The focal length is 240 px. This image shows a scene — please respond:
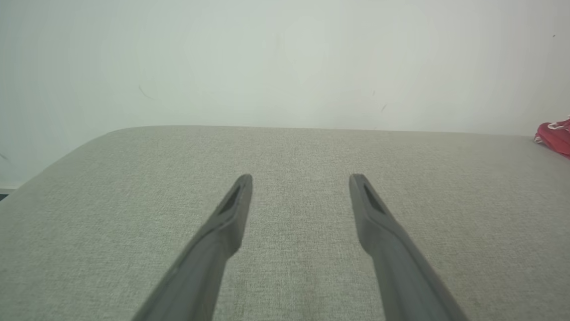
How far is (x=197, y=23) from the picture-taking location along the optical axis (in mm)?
539

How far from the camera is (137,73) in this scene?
58.3 centimetres

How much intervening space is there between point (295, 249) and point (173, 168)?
0.201 m

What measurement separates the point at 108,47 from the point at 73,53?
0.086 meters

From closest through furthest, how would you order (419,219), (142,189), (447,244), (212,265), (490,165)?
(212,265) < (447,244) < (419,219) < (142,189) < (490,165)

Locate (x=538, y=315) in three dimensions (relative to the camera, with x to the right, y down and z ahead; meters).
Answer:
(0.201, 0.122, 0.159)

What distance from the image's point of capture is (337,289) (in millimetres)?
181

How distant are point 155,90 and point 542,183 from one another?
764mm

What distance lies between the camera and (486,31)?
537mm

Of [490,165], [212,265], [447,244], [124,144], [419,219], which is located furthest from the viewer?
[124,144]

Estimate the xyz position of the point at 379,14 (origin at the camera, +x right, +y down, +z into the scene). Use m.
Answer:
(0.209, -0.323, 0.530)

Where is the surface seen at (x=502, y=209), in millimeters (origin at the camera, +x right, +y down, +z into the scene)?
(250, 55, 252)

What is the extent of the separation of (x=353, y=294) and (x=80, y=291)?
0.701 feet

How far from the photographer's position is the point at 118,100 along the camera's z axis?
0.611 meters

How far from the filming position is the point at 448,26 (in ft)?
1.758

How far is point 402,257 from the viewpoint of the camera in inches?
2.54

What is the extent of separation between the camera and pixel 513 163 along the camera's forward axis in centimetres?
34.6

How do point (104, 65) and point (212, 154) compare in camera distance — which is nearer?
point (212, 154)

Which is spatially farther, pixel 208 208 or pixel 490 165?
pixel 490 165

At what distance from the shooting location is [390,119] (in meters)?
0.637

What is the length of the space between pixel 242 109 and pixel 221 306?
0.515 metres

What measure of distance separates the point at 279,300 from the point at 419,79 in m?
0.620

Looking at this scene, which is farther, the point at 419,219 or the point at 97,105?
the point at 97,105
